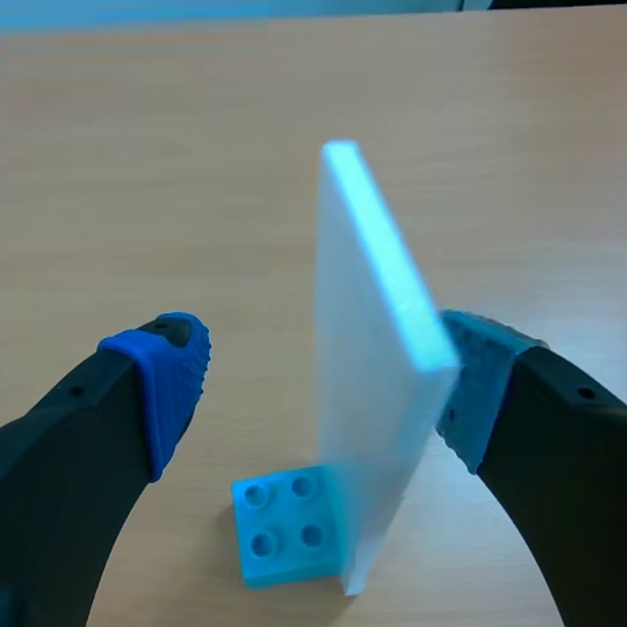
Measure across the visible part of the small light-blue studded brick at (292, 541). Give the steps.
Real size ≈ 3.4 cm
Edge pixels: (282, 472), (298, 582)
Apparent size = √((298 − 282)² + (582 − 472)²) = 111 px
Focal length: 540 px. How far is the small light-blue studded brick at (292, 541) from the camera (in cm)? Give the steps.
Depth = focal length × real size ÷ apparent size = 540 × 3.4 ÷ 111 = 16.5 cm
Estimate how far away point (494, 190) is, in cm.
29.4
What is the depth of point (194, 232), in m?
0.282
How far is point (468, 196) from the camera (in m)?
0.293
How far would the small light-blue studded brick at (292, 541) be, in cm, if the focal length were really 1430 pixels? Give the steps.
Depth = focal length × real size ÷ apparent size = 1430 × 3.4 ÷ 111 = 43.8 cm
